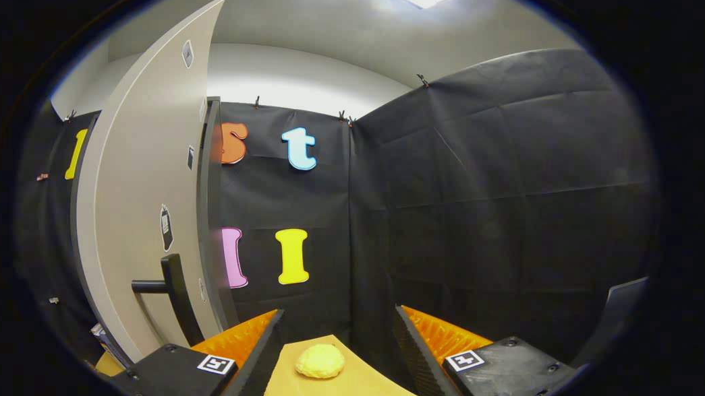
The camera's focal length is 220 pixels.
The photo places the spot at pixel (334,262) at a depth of 117.8 cm.
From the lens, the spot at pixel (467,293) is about 62.3 cm away.
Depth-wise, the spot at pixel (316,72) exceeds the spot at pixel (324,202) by 23.1 cm.
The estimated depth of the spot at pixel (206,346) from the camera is 6.4 cm.
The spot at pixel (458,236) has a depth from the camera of 70.1 cm.
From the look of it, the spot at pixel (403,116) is 95.1 cm from the camera.
